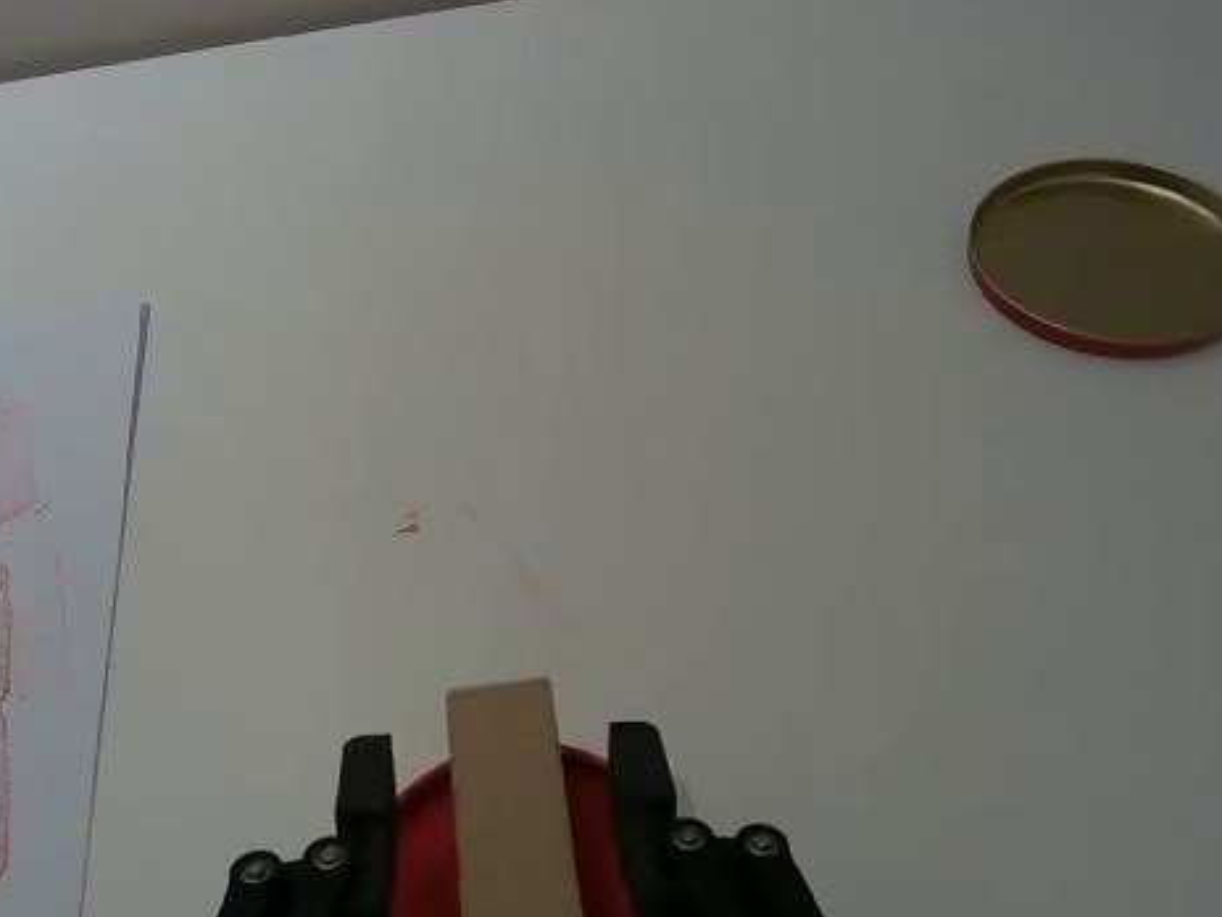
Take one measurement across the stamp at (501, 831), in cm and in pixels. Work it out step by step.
Actual size ~ 1.7 cm
Endpoints: (456, 835), (569, 827)
Size in pixels = sqrt((569 - 456)**2 + (835 - 827)**2) = 113 px
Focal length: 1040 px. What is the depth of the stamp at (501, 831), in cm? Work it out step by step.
Depth = focal length * actual size / size in pixels = 1040 * 1.7 / 113 = 15.6 cm
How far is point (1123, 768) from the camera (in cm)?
19.7
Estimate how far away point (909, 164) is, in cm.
28.8
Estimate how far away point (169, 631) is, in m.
0.241
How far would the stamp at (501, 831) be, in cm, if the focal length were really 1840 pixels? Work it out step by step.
Depth = focal length * actual size / size in pixels = 1840 * 1.7 / 113 = 27.7 cm
